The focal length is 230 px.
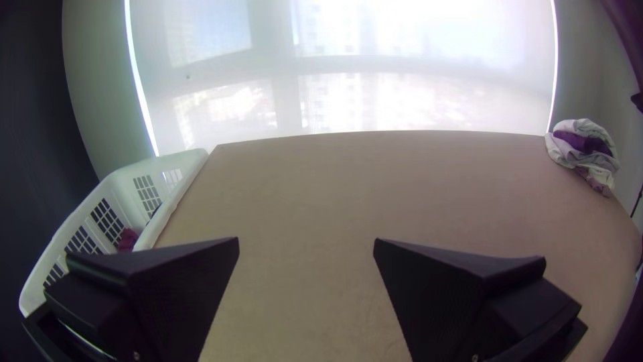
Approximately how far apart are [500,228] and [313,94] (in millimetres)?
633

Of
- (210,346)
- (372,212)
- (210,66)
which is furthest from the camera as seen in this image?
(210,66)

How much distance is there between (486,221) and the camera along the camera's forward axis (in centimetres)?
25.3

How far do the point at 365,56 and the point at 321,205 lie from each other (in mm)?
547

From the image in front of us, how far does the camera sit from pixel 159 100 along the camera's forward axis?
70.2cm

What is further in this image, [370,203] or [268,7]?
[268,7]

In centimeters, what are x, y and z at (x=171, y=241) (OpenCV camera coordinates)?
(-19.1, 8.0, 28.4)

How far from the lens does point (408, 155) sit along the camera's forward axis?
1.418 ft

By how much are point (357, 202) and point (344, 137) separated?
244mm

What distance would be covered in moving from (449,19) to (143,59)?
109.6cm

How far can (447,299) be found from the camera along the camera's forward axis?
0.177ft

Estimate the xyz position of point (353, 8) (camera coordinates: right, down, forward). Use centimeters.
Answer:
(14.5, -53.8, 54.0)

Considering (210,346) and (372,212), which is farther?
(372,212)

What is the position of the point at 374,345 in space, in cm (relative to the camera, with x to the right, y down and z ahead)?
(5.9, 13.7, 15.7)

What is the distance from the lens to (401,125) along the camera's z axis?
0.74 metres

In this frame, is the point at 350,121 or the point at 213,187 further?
the point at 350,121

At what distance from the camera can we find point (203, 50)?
0.61m

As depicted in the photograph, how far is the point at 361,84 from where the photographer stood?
0.67m

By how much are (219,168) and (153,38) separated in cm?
62.4

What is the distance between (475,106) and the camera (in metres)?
0.67

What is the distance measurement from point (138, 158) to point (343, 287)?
3.365 feet

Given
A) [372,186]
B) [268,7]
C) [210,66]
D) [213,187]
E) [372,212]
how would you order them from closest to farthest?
[372,212], [372,186], [213,187], [268,7], [210,66]

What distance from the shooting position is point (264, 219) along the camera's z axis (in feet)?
1.03
